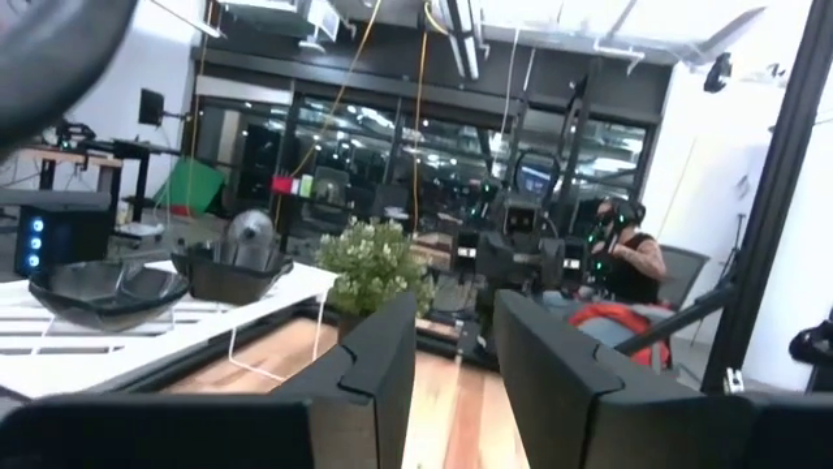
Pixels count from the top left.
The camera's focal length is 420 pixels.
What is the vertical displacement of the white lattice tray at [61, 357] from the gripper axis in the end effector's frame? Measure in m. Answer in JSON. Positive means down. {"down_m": 0.075}
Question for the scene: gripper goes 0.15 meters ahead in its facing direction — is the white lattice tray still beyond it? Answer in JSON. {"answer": false}
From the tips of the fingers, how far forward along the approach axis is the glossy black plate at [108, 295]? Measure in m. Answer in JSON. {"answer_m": 0.163}
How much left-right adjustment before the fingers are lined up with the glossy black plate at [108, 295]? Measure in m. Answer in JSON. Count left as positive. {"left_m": 0.227}
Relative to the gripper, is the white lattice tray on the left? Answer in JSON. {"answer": true}
